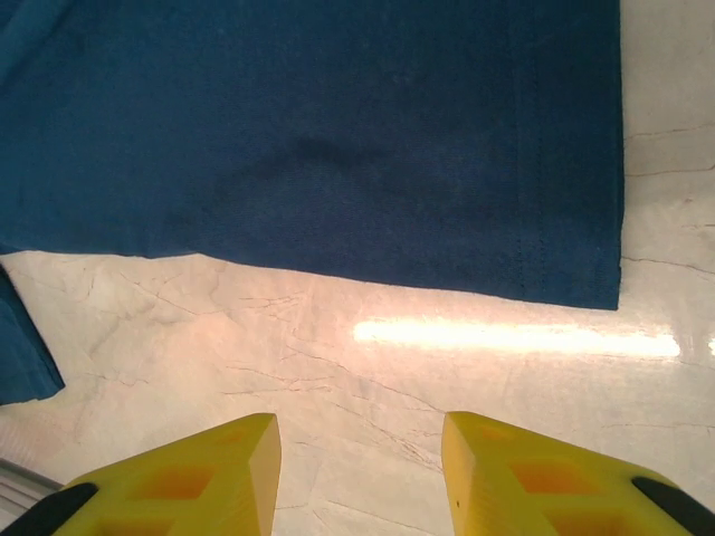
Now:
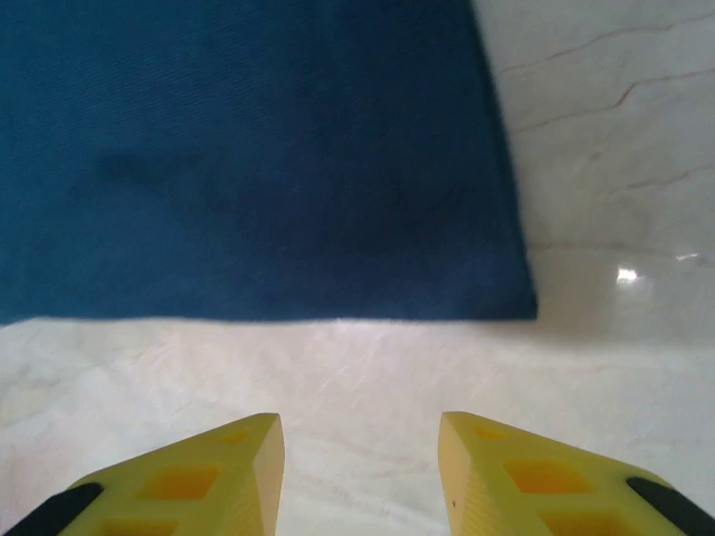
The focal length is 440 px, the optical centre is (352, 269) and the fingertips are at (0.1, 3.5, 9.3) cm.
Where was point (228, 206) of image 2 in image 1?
[403, 192]
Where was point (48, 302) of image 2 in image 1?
[213, 243]
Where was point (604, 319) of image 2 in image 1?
[672, 321]
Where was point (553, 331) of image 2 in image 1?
[628, 323]
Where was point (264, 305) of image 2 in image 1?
[402, 271]
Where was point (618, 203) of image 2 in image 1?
[698, 236]
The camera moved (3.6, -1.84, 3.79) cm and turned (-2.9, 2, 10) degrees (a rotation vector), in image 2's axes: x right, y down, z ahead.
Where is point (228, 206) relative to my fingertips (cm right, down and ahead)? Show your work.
Same point in image 1: (403, 192)
Lens distortion: small
Corrected for the turn = (403, 192) rotated by (2.9, -2, -10) degrees = (372, 163)
Disparity in x = 372 - 228 = 144 px
Pixels from centre = 372 - 352 = 20 px
Depth = (focal length * move right - pixels from centre * move ahead) / disparity = (440 * 3.6 - 20 * 3.79) / 144 = (1584 - 75.8) / 144 = 1508.2 / 144 = 10.5 cm
Right of the camera = (x - centre x) * depth / focal length = (228 - 352) * 10.5 / 440 = -3.0 cm
Down from the camera = (y - centre y) * depth / focal length = (206 - 269) * 10.5 / 440 = -1.5 cm
From the fingertips = (right, down, depth) - fingertips = (-3.0, -1.5, 10.5) - (0.1, 3.5, 9.3) = (-3.1, -5.0, 1.2) cm
Is that point where the fingertips would close? no
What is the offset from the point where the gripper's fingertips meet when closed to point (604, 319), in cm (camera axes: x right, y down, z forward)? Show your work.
Same point in image 1: (672, 321)
Lens distortion: small
Corrected for the turn = (672, 321) rotated by (2.9, -2, -10) degrees = (651, 244)
Disparity in y = 244 - 319 = -75 px
Pixels from centre = 244 - 269 = -25 px
Depth = (focal length * move down - pixels from centre * move ahead) / disparity = (440 * (-1.84) - (-25) * 3.79) / (-75) = (-809.6 - (-94.75)) / (-75) = -714.85 / (-75) = 9.5 cm
Right of the camera = (x - centre x) * depth / focal length = (604 - 352) * 9.5 / 440 = 5.4 cm
Down from the camera = (y - centre y) * depth / focal length = (319 - 269) * 9.5 / 440 = 1.1 cm
From the fingertips = (right, down, depth) - fingertips = (5.4, 1.1, 9.5) - (0.1, 3.5, 9.3) = (5.3, -2.4, 0.2) cm
Is that point where the fingertips would close? no
